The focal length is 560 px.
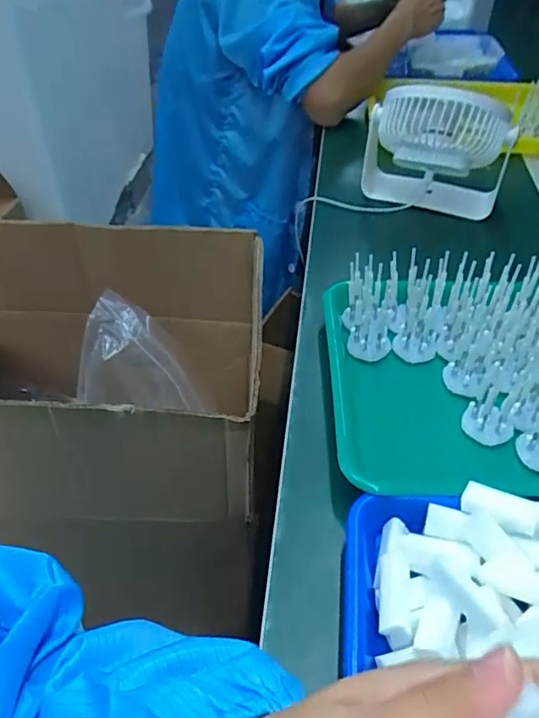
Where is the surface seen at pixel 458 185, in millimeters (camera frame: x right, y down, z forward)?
(246, -226, 735)

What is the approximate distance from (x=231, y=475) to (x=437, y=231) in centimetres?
41.7

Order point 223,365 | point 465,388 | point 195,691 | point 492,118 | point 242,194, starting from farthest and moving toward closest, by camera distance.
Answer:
point 242,194 → point 223,365 → point 492,118 → point 465,388 → point 195,691

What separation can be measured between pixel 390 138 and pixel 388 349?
0.29 metres

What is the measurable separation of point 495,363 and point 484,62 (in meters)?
0.74

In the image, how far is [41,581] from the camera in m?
0.32

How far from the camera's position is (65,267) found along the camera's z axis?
0.83 metres

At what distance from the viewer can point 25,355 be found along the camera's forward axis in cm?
99.5

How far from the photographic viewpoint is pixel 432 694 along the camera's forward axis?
0.17 m

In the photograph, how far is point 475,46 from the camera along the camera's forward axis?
3.857ft

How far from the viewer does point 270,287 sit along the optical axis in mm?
1258

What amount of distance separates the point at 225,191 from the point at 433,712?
44.90 inches

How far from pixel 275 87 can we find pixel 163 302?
1.270 ft

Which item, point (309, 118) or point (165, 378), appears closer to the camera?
point (165, 378)

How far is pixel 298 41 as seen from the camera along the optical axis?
2.829 feet

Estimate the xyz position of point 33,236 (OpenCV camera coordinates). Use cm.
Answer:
(-33.1, -17.1, 79.0)

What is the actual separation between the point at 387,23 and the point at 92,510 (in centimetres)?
88.8

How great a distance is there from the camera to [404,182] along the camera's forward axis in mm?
758

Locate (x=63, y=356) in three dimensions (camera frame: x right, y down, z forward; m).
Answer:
(-0.363, -0.005, 0.993)

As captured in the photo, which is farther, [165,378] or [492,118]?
[165,378]

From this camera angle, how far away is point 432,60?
3.591 feet

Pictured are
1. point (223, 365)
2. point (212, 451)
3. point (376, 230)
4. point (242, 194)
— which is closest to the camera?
point (212, 451)

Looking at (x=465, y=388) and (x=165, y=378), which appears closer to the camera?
(x=465, y=388)
